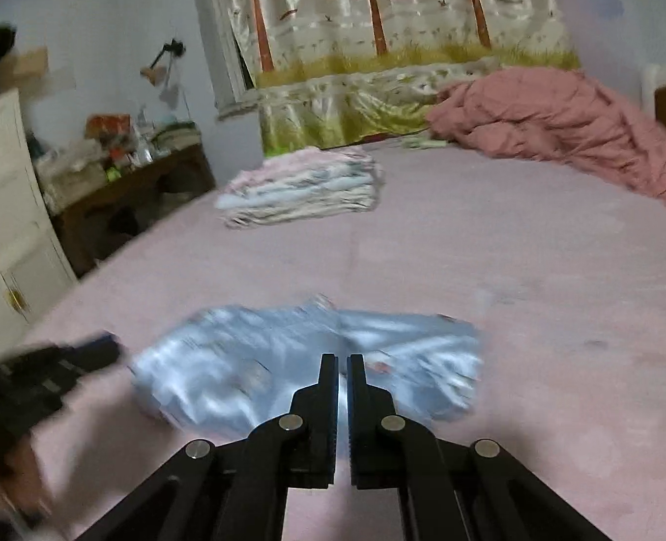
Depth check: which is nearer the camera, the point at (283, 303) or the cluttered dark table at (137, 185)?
the point at (283, 303)
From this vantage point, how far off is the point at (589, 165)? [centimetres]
57.8 cm
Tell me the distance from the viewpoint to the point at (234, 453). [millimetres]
65 mm
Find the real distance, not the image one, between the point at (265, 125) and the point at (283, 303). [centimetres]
112.3 cm
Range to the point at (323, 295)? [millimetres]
356 mm
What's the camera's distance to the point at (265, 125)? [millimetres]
1216 mm
